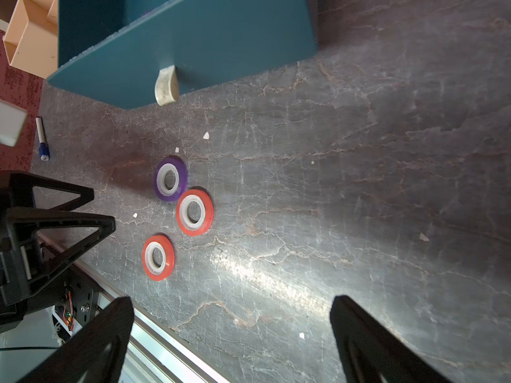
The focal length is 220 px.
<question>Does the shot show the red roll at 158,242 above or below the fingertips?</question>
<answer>above</answer>
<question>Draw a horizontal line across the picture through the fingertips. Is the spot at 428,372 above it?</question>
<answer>no</answer>
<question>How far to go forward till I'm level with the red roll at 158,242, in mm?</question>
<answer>159</answer>
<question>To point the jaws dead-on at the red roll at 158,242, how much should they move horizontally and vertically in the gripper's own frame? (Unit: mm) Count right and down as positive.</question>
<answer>-93, 99</answer>
